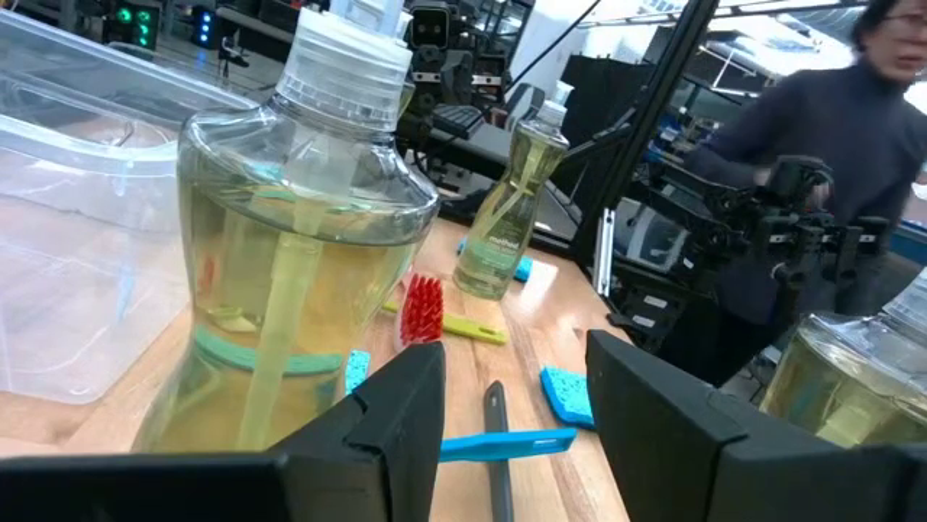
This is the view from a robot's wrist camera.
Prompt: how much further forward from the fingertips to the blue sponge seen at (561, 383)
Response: Around 25.8 centimeters

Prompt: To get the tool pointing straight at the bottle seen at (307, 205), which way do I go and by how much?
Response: Left by 4.2 centimeters; up by 3.5 centimeters

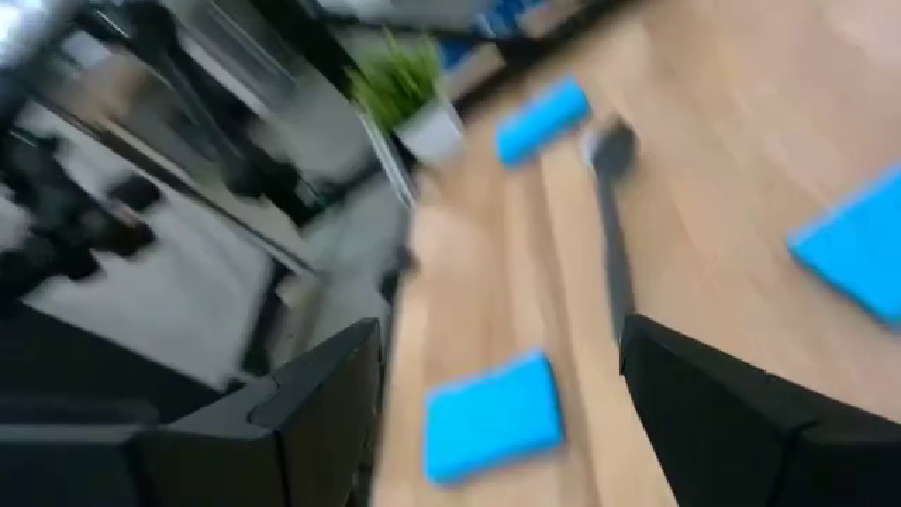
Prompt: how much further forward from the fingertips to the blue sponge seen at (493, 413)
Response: Around 15.2 centimeters

